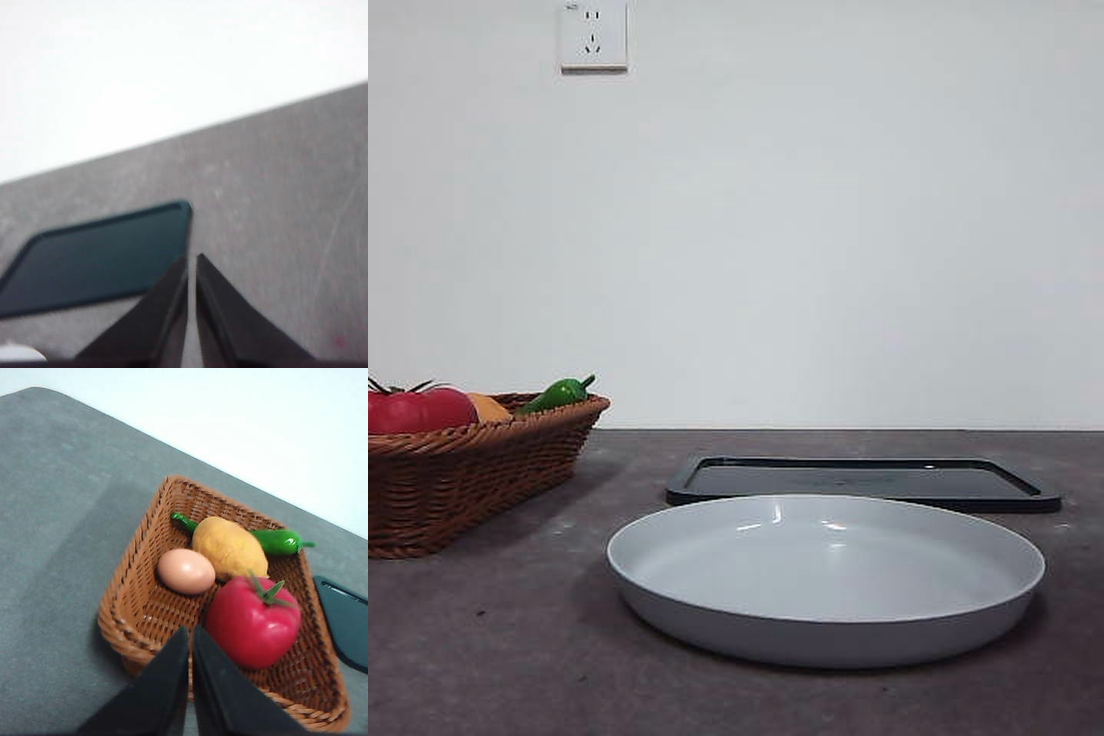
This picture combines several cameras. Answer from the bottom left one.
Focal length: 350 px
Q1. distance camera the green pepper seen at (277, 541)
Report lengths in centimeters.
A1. 42.1 cm

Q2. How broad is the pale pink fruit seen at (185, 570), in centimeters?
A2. 5.9 cm

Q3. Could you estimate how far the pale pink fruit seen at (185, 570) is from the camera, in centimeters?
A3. 33.0 cm

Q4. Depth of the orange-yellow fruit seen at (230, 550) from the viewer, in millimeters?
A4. 364 mm

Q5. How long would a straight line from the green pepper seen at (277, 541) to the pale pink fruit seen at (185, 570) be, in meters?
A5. 0.146 m

